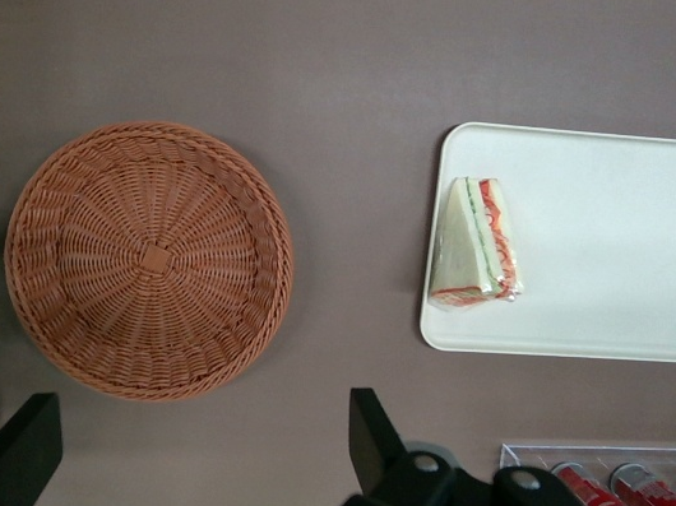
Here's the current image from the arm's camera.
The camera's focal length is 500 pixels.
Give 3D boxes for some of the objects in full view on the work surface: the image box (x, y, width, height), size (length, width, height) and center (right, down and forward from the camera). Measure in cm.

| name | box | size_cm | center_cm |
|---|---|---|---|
| round wicker basket | [5, 122, 288, 278] | [28.3, 28.2, 5.9] | [-19.3, 1.0, 51.3] |

